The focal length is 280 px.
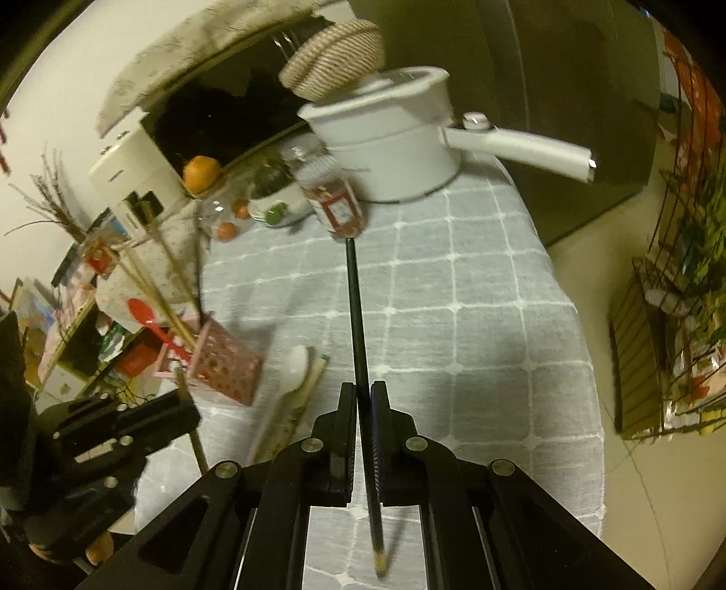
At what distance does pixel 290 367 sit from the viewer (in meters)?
0.292

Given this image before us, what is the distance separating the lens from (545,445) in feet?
0.578

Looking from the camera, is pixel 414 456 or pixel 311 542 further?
pixel 311 542

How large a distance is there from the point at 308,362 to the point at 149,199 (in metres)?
0.633

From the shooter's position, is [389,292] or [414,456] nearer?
[414,456]

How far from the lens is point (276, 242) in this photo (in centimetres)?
45.5

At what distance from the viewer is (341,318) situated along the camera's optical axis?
322 mm

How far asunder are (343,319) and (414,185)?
8.68 inches

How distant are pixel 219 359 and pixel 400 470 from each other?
255 millimetres

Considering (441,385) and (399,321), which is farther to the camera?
(399,321)

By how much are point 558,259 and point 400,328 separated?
59.0cm

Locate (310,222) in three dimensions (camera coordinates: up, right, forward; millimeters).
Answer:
(167, -94, 455)

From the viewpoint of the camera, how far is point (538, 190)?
48.1 centimetres

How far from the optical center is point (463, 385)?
23.4cm

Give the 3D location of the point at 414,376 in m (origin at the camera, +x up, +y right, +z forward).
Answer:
(-0.053, 0.047, 0.256)

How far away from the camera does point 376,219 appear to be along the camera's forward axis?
1.305 ft

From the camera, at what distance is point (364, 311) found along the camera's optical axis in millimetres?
317
